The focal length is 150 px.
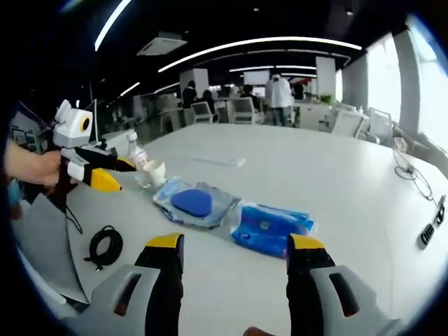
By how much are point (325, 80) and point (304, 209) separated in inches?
221.24

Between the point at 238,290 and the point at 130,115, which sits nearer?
the point at 238,290

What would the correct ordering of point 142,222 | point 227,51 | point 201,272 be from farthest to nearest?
point 227,51 > point 142,222 > point 201,272

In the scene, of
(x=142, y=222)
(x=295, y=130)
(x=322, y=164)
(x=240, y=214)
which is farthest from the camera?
(x=295, y=130)

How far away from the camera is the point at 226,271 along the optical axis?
0.192 metres

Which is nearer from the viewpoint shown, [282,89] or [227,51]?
[282,89]

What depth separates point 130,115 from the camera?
157.34 inches

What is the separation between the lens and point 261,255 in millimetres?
215

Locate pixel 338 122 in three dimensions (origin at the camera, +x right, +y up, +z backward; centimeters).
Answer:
(95.7, 44.2, -103.4)

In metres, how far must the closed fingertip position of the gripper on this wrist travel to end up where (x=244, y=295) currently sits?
0.124

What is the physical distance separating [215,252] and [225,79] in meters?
4.581

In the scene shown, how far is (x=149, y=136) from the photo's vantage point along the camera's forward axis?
426.1 cm

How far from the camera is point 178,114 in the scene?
161.85 inches

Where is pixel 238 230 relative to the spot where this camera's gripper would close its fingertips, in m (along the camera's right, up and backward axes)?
(0.000, -0.052, -0.125)

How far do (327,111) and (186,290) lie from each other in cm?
329.2

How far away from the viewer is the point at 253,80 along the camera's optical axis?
2915 mm

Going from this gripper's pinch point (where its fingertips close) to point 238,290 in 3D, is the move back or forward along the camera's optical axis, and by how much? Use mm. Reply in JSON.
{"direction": "forward", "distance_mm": 35}

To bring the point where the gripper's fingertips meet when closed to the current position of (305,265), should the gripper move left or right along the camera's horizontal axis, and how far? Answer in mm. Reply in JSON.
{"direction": "right", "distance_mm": 27}

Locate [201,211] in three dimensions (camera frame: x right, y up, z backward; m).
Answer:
(-0.065, -0.086, -0.306)

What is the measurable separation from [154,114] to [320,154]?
5.519 meters

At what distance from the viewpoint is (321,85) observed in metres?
3.863

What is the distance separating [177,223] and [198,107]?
10.246 feet

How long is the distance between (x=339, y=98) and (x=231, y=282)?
5.922m

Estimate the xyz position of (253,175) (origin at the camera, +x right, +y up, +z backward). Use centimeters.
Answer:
(6.3, -1.3, -43.5)

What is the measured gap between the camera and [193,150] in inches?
26.35

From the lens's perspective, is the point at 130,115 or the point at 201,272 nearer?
the point at 201,272

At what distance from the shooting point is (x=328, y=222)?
0.807 ft
